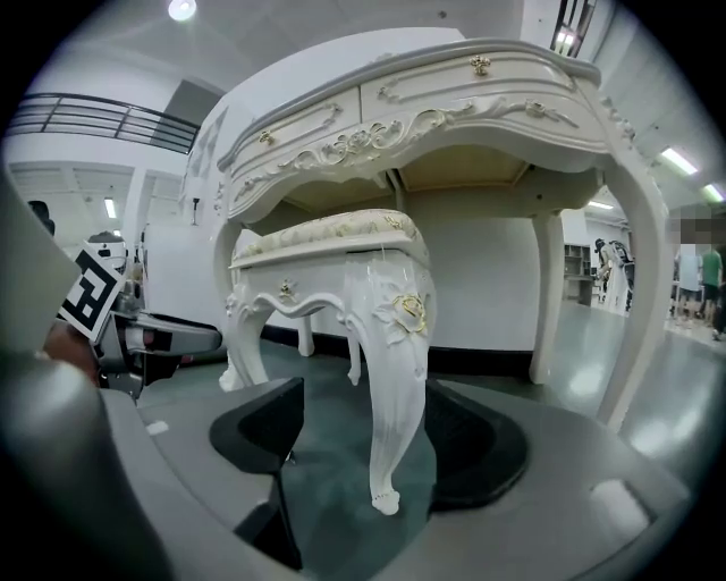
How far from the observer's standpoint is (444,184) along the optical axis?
1.317ft

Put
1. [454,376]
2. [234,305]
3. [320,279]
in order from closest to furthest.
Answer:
[320,279] → [234,305] → [454,376]

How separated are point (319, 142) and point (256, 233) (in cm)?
39.0

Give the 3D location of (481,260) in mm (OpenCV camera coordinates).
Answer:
(359, -102, 455)

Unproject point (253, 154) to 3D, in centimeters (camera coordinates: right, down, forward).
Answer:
(-23.9, -30.2, 27.2)

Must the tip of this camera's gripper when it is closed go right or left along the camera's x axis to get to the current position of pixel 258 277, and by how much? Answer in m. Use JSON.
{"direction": "left", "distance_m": 0.122}

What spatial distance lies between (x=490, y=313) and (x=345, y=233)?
0.554m

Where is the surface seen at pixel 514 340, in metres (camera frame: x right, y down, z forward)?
(0.509, 0.159, 0.456)

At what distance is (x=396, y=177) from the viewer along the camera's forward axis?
1.240 feet

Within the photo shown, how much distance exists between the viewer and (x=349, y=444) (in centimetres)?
30.4

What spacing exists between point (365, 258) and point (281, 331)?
0.917m

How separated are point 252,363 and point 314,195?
47.9 centimetres

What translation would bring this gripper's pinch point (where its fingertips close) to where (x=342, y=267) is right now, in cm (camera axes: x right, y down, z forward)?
(-1.1, -7.5, 3.4)

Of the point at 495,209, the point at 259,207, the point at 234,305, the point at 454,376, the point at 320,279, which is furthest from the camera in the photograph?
the point at 454,376

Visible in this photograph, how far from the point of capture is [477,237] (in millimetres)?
446

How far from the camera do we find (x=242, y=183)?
0.285 meters

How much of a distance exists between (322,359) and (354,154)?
0.727m

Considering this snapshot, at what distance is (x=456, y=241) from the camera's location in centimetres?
47.3

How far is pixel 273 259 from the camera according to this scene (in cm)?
16.6

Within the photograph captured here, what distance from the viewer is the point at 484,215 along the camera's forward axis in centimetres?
41.9

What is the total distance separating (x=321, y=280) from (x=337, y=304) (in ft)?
0.090

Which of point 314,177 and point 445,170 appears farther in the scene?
point 445,170

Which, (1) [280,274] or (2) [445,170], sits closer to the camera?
(1) [280,274]

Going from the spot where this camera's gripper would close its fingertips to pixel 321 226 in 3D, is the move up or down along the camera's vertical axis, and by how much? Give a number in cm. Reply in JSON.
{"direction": "up", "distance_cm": 11.3}

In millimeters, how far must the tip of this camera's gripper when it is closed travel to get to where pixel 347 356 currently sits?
656

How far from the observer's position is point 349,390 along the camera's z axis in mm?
503

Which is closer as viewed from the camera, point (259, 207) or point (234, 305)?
point (234, 305)
